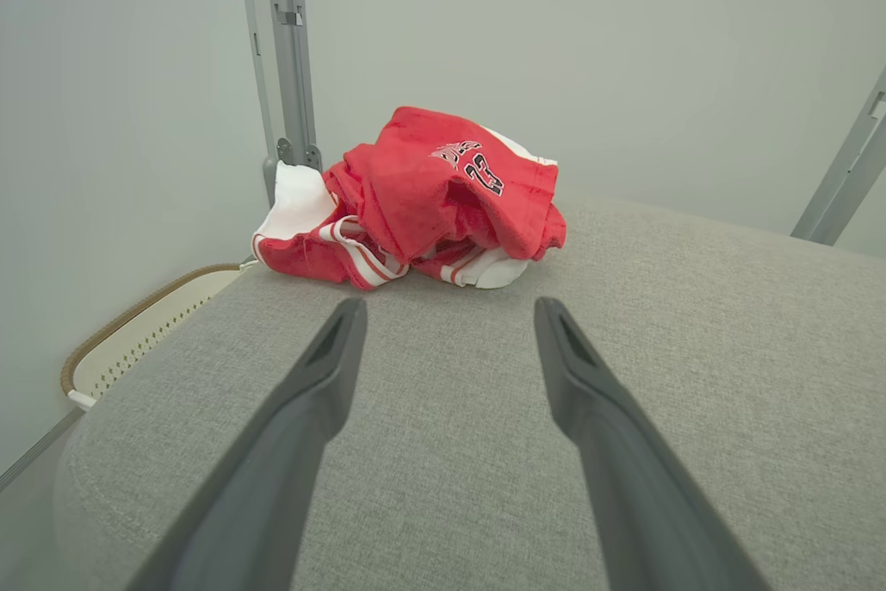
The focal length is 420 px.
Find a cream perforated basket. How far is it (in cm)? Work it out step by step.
Position in the image: (129, 336)
Edge pixels: (66, 393), (211, 265)
Apparent span = √((211 − 66)² + (393 − 265)²) = 193 px
Actual span ≈ 26.9 cm
Depth = focal length × actual span / apparent span = 420 × 26.9 / 193 = 58.5 cm
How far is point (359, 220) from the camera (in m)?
0.294
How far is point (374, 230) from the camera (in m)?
0.283
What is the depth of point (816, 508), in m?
0.198
